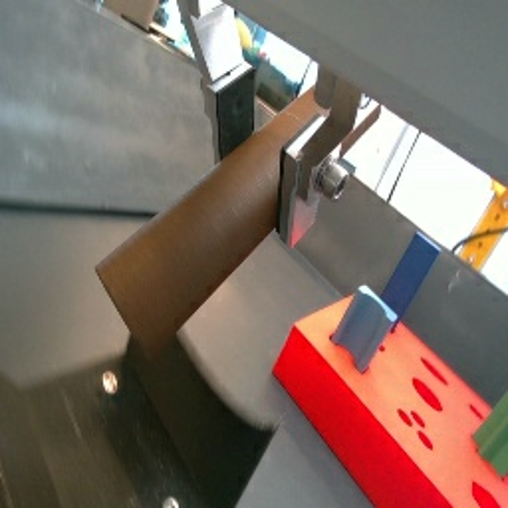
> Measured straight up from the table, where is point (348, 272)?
It's 33 mm up.
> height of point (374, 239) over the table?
It's 93 mm up.
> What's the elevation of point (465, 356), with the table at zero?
Its height is 52 mm.
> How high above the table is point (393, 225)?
It's 125 mm up.
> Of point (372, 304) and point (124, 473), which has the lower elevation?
Point (124, 473) is lower.
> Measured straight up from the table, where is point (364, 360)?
It's 54 mm up.
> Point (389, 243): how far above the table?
It's 103 mm up.
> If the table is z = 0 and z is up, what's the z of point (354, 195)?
It's 125 mm up.
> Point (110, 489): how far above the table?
Its height is 0 mm.
